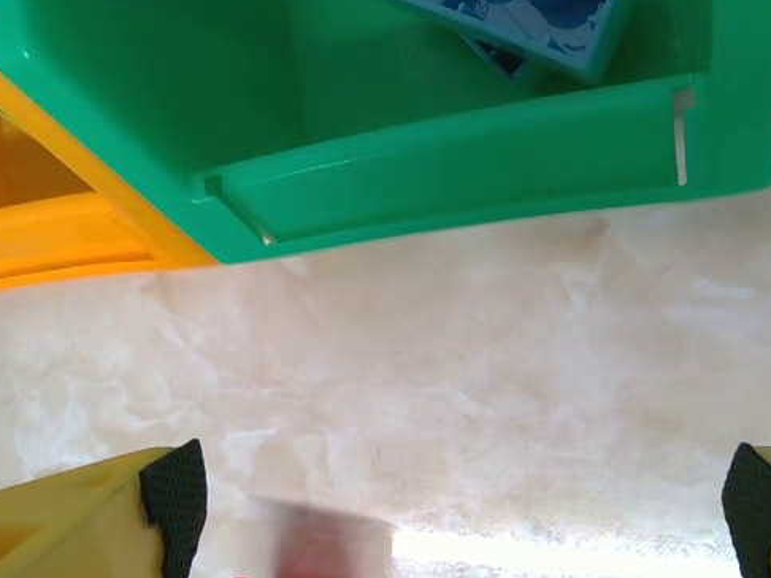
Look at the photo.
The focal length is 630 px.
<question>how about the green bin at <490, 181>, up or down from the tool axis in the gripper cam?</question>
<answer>Up, toward the green bin at <490, 181>.</answer>
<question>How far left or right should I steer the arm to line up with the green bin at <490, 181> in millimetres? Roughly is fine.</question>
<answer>Around 6 millimeters right.</answer>
